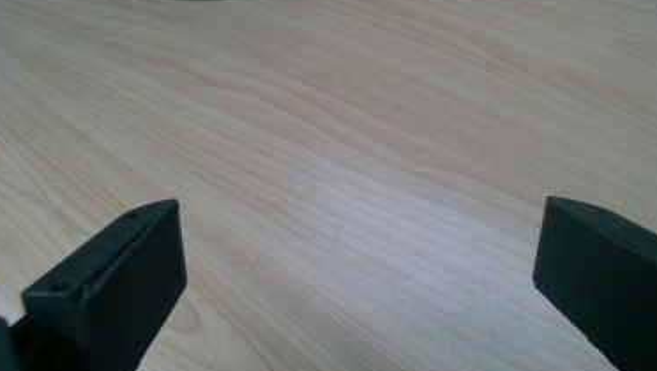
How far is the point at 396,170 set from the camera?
0.20m

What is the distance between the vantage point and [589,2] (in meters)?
0.28

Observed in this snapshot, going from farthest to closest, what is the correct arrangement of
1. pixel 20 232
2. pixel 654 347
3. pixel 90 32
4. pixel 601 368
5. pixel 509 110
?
pixel 90 32
pixel 509 110
pixel 20 232
pixel 601 368
pixel 654 347

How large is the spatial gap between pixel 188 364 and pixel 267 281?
0.04m

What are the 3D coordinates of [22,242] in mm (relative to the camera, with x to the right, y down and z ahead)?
(-141, 26, 173)

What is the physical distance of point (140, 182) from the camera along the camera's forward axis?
191mm

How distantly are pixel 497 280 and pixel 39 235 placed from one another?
20.7cm

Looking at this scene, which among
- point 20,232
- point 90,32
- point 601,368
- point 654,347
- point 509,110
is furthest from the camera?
point 90,32

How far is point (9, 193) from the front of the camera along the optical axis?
187 millimetres

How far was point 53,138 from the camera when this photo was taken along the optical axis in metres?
0.21

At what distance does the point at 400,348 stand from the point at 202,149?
13.7cm

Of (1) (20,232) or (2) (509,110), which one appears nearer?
(1) (20,232)

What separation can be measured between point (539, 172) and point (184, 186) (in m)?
0.18

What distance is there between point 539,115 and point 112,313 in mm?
227

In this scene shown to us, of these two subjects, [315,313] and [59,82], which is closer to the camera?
[315,313]

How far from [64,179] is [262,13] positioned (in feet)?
0.56

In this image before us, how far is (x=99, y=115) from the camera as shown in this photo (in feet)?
0.71

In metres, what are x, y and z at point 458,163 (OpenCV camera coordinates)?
(0.067, -0.011, 0.198)

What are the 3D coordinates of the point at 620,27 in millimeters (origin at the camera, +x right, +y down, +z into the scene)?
(202, -109, 266)

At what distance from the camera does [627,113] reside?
21.9cm

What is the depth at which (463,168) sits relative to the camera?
196 mm

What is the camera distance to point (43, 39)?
10.22 inches

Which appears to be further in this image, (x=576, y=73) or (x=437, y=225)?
(x=576, y=73)
